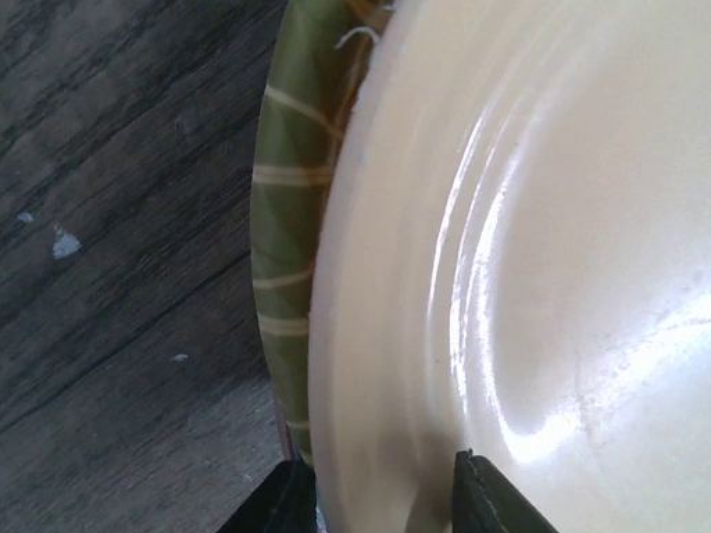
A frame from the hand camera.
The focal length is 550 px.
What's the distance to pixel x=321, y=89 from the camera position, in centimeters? 7
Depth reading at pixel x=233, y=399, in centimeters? 12
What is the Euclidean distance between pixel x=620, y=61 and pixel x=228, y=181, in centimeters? 7
